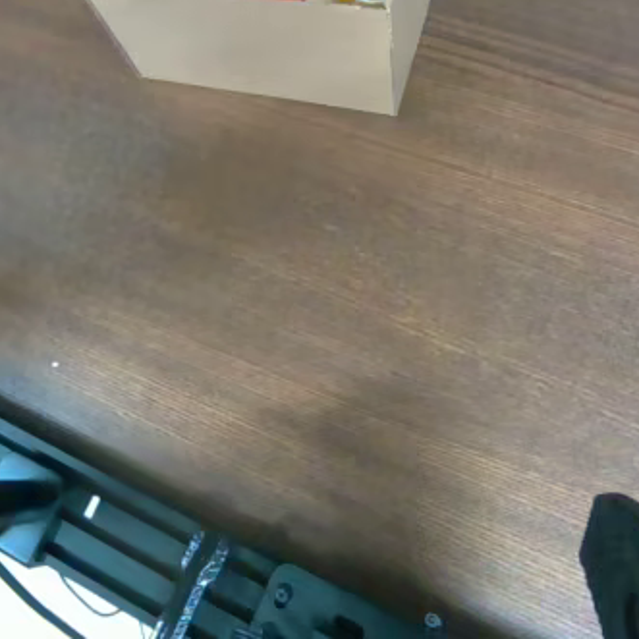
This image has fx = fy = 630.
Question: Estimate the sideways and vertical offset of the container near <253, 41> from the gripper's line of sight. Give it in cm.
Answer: Move 2.2 cm to the left and 5.1 cm up.

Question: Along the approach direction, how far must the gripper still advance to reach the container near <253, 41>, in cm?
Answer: That'd be 32.4 cm.

